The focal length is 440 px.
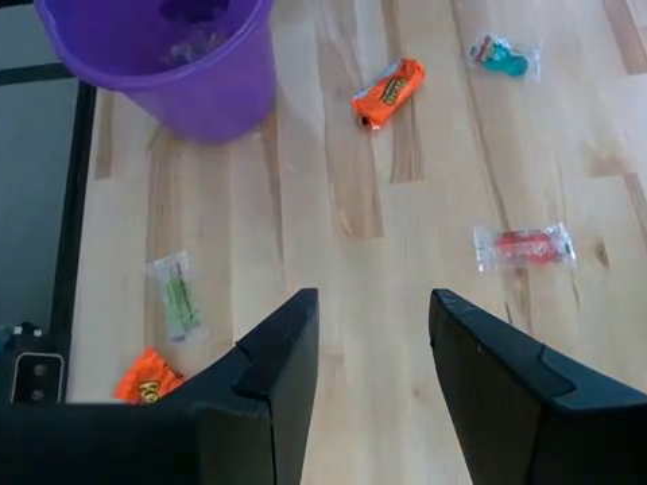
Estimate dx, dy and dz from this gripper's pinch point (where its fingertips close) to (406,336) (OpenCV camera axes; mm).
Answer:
(50, 55, 234)

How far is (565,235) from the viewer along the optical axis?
34.9 centimetres

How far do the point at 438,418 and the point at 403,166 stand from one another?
21.0cm

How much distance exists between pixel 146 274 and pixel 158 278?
1.2 centimetres

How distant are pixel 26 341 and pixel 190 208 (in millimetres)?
163

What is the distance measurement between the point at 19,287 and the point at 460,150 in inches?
55.60

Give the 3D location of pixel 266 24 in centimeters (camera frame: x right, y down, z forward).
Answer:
(-4.2, -16.0, 32.3)

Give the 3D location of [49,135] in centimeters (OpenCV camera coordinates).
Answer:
(-93.1, -36.5, 152.4)

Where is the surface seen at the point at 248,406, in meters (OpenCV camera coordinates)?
(-0.010, 0.021, 0.058)

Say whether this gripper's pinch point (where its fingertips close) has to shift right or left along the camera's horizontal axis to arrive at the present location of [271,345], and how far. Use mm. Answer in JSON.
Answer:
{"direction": "left", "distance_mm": 25}

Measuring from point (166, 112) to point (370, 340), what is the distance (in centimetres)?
23.9

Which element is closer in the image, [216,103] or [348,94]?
[216,103]

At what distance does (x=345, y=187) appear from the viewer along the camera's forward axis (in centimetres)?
38.9

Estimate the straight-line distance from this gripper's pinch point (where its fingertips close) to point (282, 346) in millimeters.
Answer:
41

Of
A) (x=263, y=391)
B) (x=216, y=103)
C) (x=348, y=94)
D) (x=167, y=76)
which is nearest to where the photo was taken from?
(x=263, y=391)

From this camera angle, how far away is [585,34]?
405 millimetres

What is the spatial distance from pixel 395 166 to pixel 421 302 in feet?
0.406

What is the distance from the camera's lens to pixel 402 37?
43.2 cm

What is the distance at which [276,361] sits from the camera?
7.0 centimetres

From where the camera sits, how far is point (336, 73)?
428 mm

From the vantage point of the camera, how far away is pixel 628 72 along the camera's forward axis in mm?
387

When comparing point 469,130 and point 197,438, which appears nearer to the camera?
point 197,438

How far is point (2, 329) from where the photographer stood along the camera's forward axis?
128.2cm

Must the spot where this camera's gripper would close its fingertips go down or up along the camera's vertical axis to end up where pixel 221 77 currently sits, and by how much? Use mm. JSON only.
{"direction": "up", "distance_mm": 134}

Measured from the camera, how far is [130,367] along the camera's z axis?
363 millimetres

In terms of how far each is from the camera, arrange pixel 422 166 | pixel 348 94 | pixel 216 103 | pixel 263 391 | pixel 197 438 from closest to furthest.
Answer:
1. pixel 197 438
2. pixel 263 391
3. pixel 216 103
4. pixel 422 166
5. pixel 348 94

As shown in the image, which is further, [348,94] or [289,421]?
[348,94]
